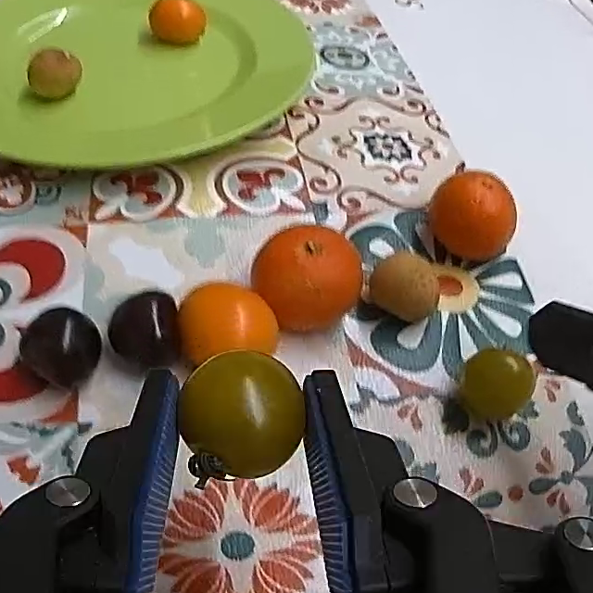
Q1. Which side of the tan fruit seen at (403, 283) is the olive-green tomato seen at (244, 399) not on, left or right?
A1. right

Q2. If you widened the canvas to add room next to the tan fruit seen at (403, 283) on the side away from the olive-green tomato seen at (244, 399), which edge would you extend, left or right?
A2. right

Q3. With pixel rows counted downward from the top edge, which has the larger row number, the olive-green tomato seen at (244, 399) or the tan fruit seen at (403, 283)?
A3. the olive-green tomato

